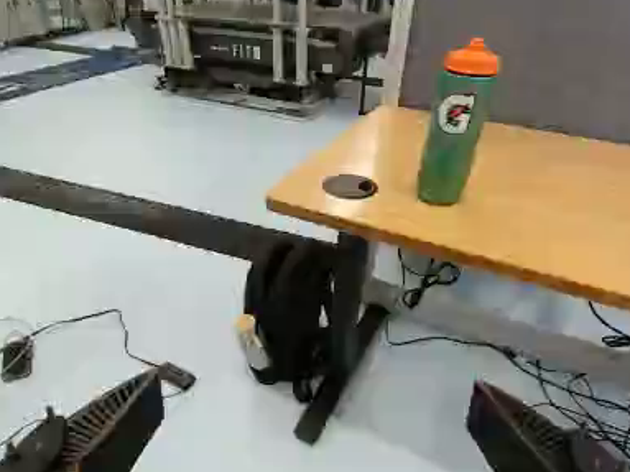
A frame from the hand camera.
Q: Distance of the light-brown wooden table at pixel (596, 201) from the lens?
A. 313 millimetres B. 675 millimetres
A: B
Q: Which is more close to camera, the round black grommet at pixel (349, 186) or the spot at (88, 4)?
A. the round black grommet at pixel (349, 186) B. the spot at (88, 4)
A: A
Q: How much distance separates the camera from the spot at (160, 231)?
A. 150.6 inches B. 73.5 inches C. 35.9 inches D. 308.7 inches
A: B
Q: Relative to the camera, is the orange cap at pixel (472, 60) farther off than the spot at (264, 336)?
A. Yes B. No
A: B
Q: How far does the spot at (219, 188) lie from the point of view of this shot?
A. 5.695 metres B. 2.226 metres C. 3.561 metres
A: B
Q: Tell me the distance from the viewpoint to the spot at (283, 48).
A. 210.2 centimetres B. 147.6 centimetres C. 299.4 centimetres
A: C
